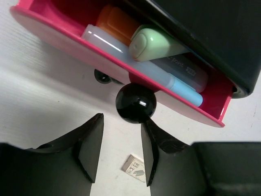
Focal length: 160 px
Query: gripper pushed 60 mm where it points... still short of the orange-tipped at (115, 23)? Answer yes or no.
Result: No
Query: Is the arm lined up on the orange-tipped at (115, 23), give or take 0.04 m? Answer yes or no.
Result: No
